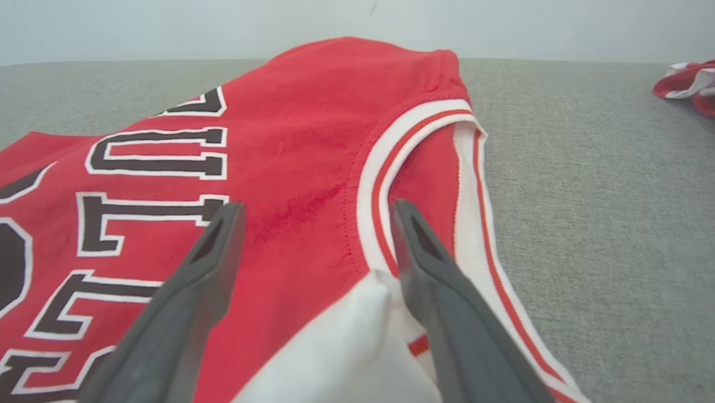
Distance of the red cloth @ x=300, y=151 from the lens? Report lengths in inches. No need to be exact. 7 in
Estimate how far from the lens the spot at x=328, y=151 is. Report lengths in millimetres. 174 mm
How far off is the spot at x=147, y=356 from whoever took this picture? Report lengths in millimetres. 62 mm
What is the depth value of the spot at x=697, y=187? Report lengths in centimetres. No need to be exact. 20 cm
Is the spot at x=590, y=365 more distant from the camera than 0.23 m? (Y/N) N
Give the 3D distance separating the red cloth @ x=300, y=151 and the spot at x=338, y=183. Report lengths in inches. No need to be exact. 1 in
